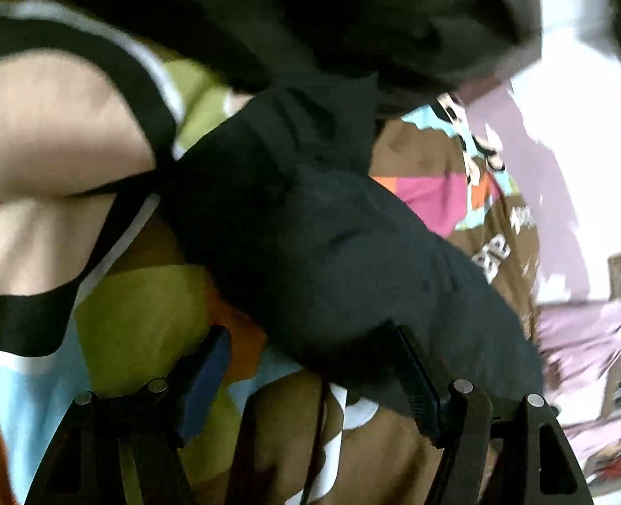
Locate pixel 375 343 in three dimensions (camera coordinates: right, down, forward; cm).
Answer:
(2.8, 3.9, 11.3)

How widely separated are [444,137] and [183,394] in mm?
371

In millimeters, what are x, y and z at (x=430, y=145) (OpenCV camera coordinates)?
(134, -121, 274)

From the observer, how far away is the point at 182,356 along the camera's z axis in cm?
8.8

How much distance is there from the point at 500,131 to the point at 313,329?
1257 millimetres

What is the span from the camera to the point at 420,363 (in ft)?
0.283

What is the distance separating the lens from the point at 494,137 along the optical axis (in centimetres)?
92.6

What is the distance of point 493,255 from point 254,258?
0.456 meters

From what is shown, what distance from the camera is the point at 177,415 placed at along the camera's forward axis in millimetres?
60

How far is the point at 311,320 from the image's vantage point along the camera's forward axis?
106 millimetres

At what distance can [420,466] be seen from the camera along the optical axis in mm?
116

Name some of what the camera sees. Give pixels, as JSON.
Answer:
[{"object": "bedspread", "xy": [136, 315]}, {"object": "sleeve", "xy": [352, 261]}]

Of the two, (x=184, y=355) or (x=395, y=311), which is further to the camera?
(x=395, y=311)

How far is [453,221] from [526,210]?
694mm

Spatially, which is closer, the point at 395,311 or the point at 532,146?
the point at 395,311

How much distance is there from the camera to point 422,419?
2.81 inches

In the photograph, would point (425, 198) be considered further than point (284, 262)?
Yes

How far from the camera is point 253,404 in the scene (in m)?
0.105
